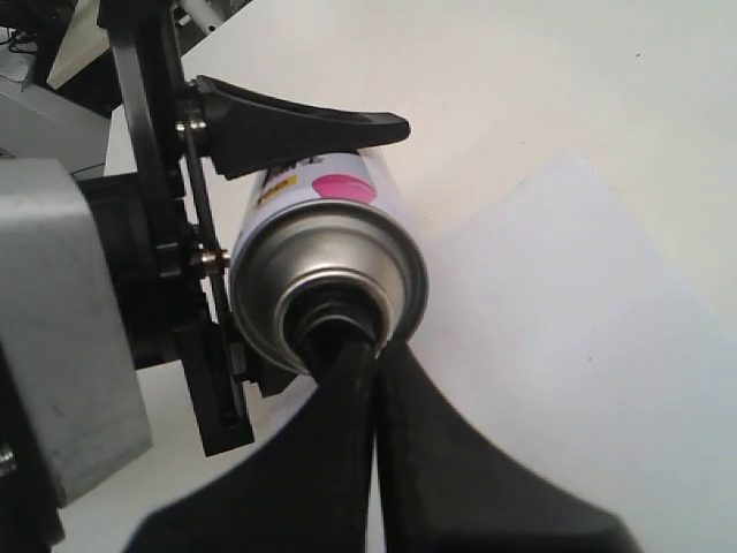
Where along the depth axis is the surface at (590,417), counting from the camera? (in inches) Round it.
10 in

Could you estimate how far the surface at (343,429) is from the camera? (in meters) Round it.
0.08 m

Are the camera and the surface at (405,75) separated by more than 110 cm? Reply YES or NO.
NO

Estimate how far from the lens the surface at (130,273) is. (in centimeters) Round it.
19 cm

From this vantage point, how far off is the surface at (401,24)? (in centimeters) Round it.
54 cm

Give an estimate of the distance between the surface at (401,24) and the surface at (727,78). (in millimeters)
309 mm

